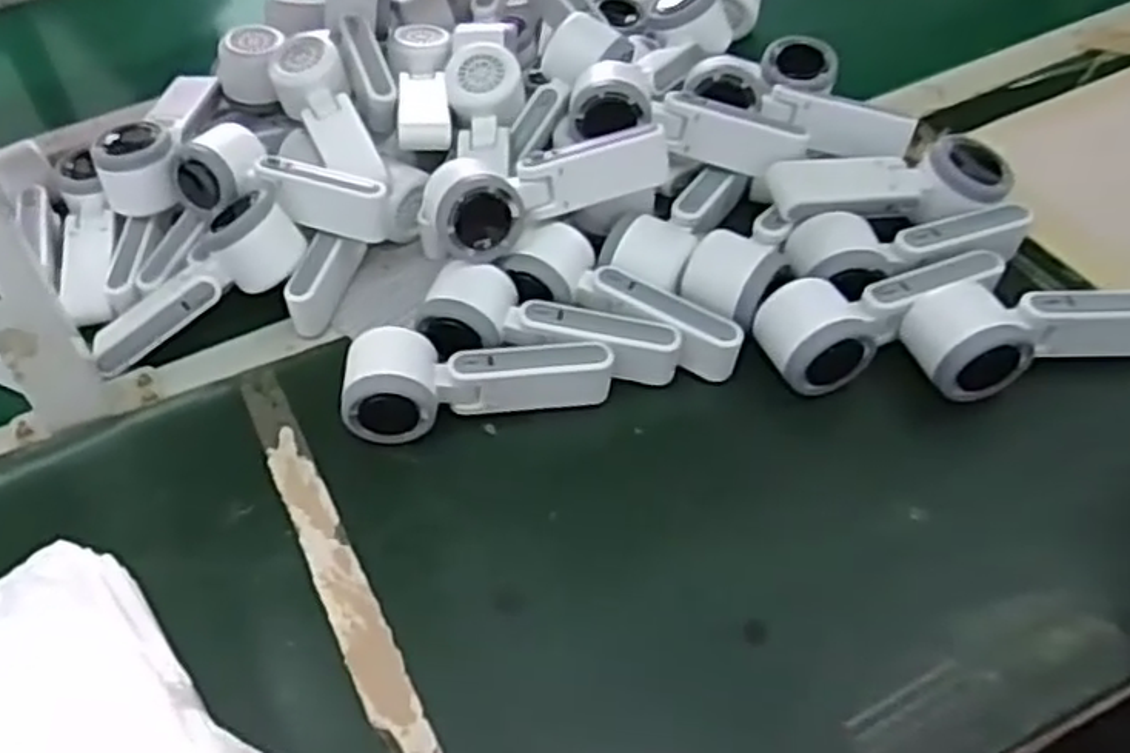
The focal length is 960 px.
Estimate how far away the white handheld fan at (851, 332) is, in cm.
61.9
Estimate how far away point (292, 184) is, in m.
0.663
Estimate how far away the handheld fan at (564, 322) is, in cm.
62.8
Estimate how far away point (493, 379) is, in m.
0.578
